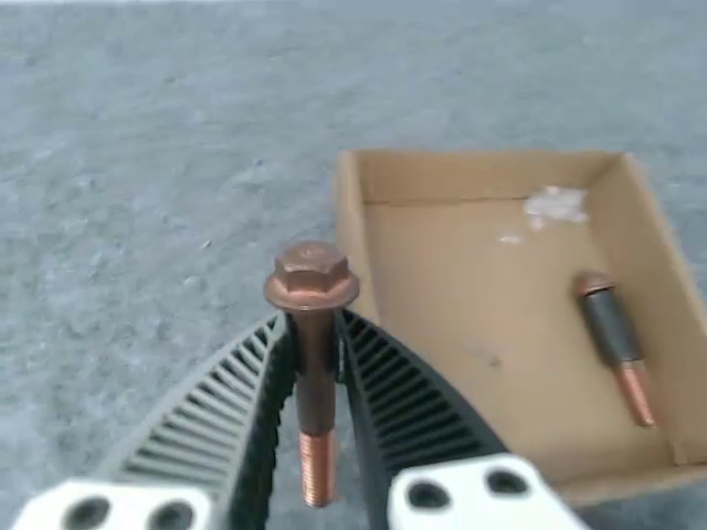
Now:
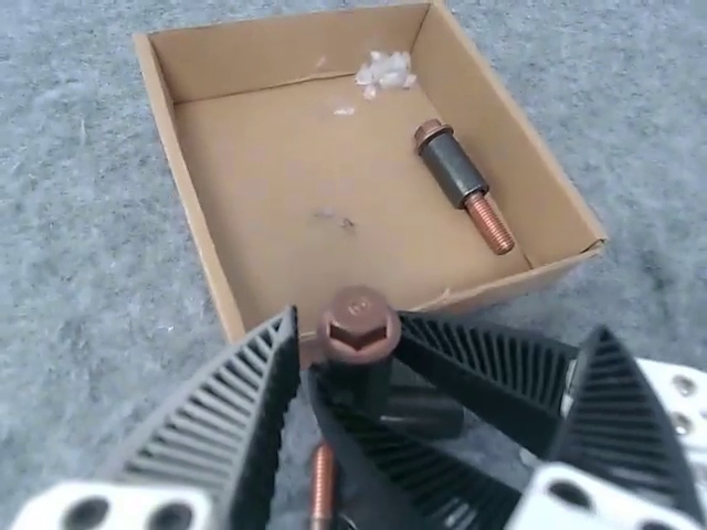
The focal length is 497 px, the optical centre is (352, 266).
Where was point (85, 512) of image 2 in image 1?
on the gripper
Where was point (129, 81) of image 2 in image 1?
[312, 169]
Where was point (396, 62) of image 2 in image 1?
[570, 199]
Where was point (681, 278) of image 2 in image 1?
out of view
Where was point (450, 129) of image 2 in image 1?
[614, 287]
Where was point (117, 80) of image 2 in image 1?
[302, 167]
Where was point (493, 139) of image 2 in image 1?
[660, 310]
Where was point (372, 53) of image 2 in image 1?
[550, 188]
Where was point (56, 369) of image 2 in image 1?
hidden
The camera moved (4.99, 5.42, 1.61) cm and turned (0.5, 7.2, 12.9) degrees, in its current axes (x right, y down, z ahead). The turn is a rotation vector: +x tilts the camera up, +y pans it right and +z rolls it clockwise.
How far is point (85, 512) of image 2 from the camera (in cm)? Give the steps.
In image 1: it moves with the camera, so can't triangulate
Depth ≈ 7.1 cm
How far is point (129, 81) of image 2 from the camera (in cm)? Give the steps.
In image 1: (312, 169)
Lens distortion: small
With the camera's turn undone = (312, 169) rotated by (-0.5, -7.2, -12.9) degrees = (228, 190)
Shift in y = 190 − 81 = 109 px
Pixels from centre = 190 − 266 = -76 px
Depth = (focal length × move down − pixels from centre × move ahead) ÷ shift = (497 × 5.42 − (-76) × 1.61) ÷ 109 = (2693.74 − (-122.36)) ÷ 109 = 2816.1 ÷ 109 = 25.8 cm
